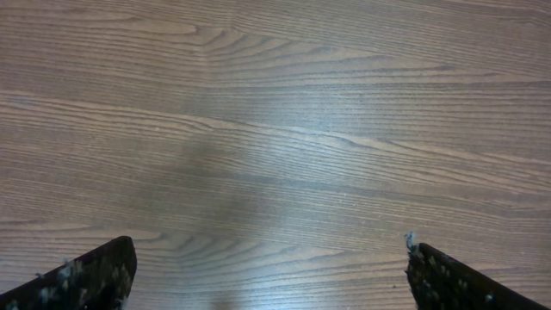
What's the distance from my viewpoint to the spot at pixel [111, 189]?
The distance from the camera to the spot at pixel [111, 189] is 373 mm.
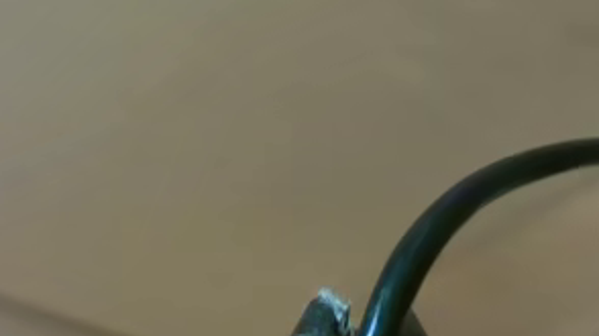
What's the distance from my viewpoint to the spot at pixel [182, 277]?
The distance from the camera to the spot at pixel [182, 277] is 909 mm.
